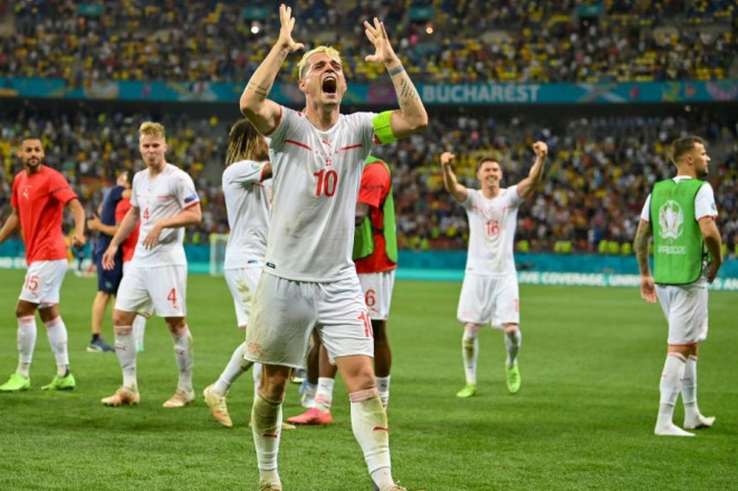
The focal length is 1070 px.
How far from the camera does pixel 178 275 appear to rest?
9888mm

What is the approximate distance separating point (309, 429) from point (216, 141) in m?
41.7

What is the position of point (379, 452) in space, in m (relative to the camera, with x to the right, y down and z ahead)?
(0.05, 1.08, 5.57)

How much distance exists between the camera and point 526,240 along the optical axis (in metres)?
40.2

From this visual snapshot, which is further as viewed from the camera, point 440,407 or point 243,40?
point 243,40

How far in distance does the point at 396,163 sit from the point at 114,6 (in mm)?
16666

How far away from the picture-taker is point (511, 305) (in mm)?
11635

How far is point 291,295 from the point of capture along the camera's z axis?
19.1ft

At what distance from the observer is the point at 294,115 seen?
5.78 m

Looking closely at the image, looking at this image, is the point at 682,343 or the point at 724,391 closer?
the point at 682,343

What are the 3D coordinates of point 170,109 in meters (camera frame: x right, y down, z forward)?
(-9.51, -6.49, 51.21)

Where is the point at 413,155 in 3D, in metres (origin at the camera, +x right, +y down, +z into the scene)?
(1.96, -3.94, 47.04)

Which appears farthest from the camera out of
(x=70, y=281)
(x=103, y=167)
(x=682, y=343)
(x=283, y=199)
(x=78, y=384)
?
(x=103, y=167)

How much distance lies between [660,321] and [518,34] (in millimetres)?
28802

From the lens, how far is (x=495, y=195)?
11.8 meters

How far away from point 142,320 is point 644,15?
124 ft

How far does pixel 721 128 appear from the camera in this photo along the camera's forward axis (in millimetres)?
45570

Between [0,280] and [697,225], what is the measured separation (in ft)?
85.5

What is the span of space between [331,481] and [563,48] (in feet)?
139

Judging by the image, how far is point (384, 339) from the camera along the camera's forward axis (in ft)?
29.8

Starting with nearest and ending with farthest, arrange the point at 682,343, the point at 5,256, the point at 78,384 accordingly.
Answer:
the point at 682,343, the point at 78,384, the point at 5,256

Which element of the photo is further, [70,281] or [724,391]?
[70,281]

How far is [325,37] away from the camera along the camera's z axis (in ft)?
166
